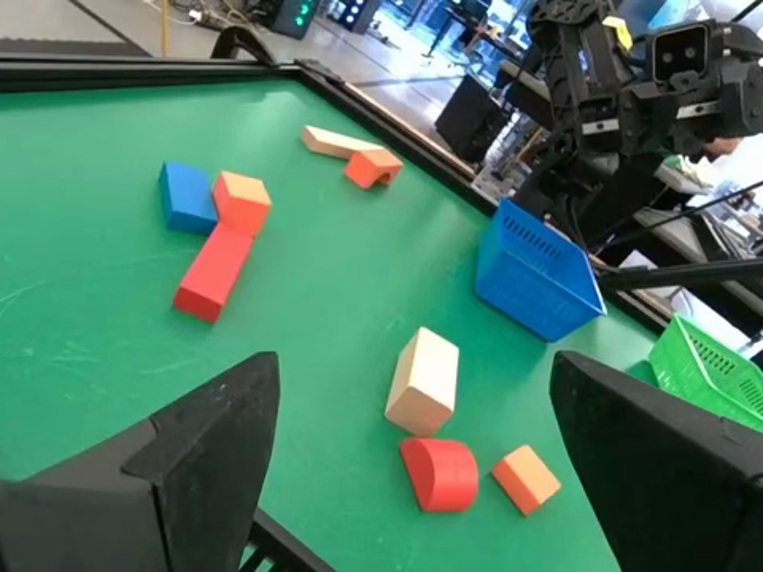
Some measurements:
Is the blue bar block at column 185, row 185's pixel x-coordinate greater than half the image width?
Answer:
no
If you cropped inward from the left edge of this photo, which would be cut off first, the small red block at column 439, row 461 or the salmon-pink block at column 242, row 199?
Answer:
the salmon-pink block
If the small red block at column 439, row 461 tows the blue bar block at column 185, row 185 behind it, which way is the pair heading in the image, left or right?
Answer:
right
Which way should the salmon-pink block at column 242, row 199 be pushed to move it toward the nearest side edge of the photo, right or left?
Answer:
left
